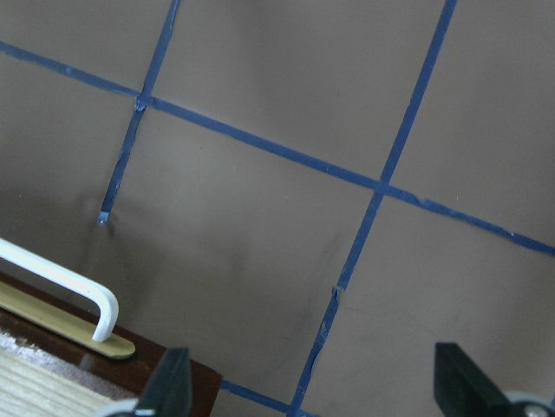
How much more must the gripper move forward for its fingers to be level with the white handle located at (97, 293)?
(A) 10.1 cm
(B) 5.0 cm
(A) 10.1 cm
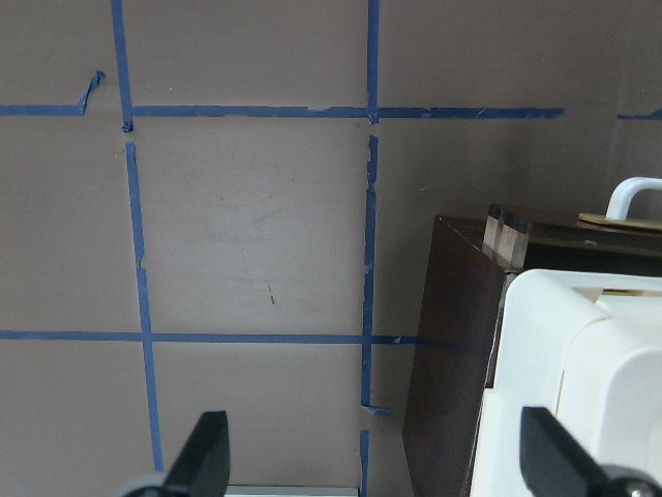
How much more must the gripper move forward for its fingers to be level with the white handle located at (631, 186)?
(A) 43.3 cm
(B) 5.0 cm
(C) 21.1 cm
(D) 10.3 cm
(C) 21.1 cm
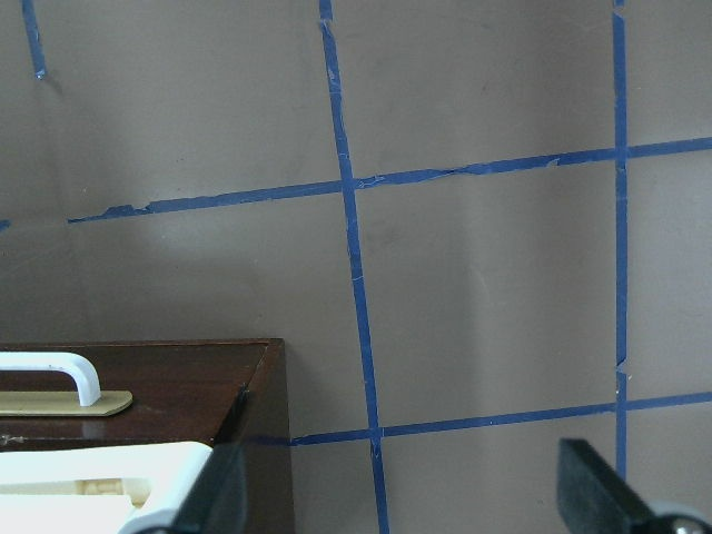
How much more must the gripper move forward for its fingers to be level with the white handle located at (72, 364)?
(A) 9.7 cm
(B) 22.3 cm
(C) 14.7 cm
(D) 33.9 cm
(C) 14.7 cm
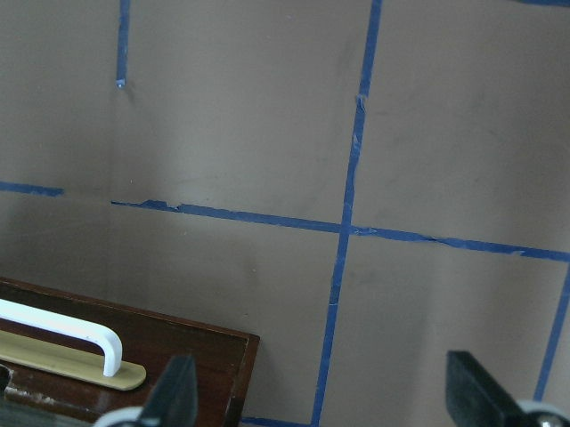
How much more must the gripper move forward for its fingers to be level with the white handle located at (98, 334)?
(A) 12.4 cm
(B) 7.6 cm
(A) 12.4 cm
